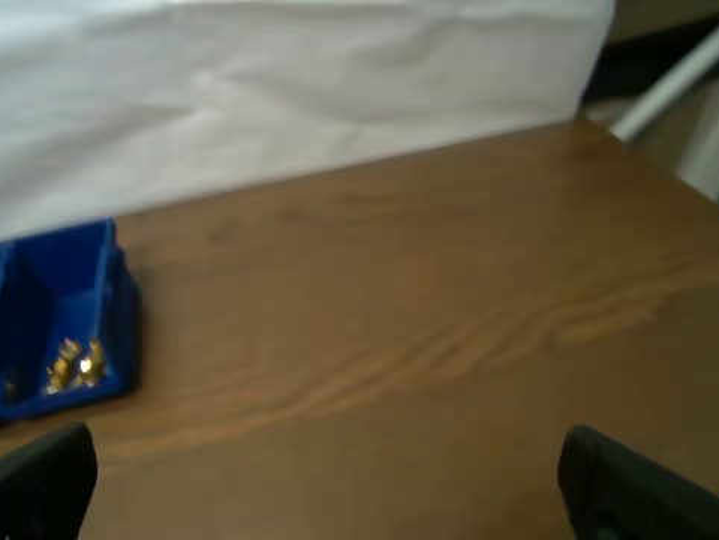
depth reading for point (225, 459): 366 mm
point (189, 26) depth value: 484 mm
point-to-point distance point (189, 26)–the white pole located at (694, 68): 773 mm
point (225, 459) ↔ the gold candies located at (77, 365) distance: 172 mm
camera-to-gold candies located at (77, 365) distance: 423 mm
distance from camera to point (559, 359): 423 mm
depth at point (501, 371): 417 mm
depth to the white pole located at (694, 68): 805 mm
